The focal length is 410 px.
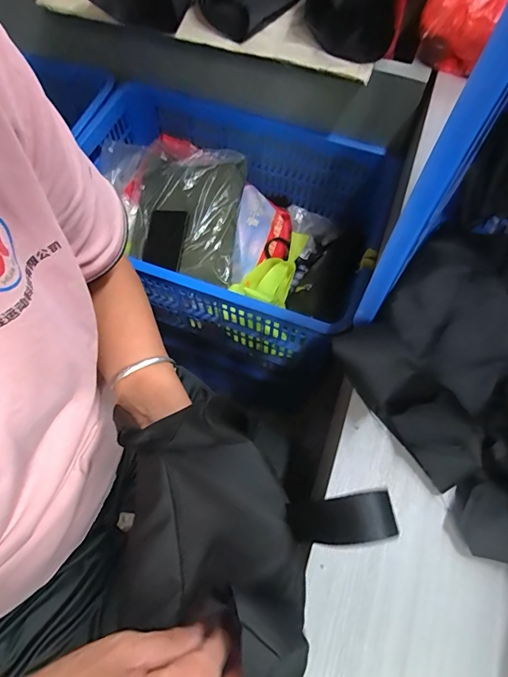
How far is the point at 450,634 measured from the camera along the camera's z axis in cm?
34.3

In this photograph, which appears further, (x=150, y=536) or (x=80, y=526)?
(x=80, y=526)

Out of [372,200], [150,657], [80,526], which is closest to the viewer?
[150,657]

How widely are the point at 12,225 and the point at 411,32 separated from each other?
0.858 m

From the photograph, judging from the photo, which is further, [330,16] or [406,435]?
[330,16]

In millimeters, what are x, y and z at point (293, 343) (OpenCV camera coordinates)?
(71, 10, 728)

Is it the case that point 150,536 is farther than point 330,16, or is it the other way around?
point 330,16

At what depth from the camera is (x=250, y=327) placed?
730mm

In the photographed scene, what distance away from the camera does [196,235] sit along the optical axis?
81.1 cm

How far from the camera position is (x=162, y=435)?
273 millimetres

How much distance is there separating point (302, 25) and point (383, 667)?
33.32 inches

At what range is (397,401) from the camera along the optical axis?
1.296 ft

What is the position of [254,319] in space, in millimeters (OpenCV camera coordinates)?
(1, -33, 695)

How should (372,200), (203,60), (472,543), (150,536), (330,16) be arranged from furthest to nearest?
(372,200)
(203,60)
(330,16)
(472,543)
(150,536)

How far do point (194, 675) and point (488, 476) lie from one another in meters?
0.292

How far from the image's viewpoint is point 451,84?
2.148 feet

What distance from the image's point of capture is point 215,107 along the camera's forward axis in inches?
32.62

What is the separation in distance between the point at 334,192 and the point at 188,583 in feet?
2.572

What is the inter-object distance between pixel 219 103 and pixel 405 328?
2.198ft

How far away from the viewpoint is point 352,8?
1.992 feet

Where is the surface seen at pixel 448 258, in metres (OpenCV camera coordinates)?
(0.209, -0.086, 0.437)

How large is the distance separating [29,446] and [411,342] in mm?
333

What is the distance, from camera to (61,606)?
1.378 feet
